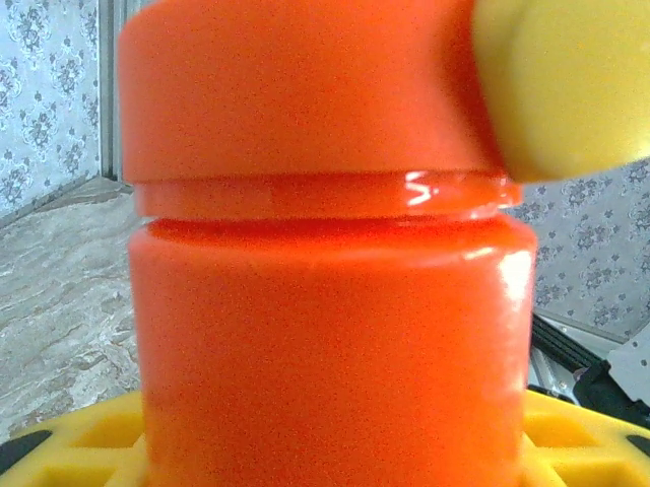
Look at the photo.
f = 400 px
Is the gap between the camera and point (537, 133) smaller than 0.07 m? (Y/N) Y.
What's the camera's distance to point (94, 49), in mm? 599 mm.
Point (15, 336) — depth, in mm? 399 mm.
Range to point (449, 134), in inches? 1.6 in.
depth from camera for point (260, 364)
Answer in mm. 45 mm.
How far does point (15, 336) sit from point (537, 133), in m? 0.506 m.
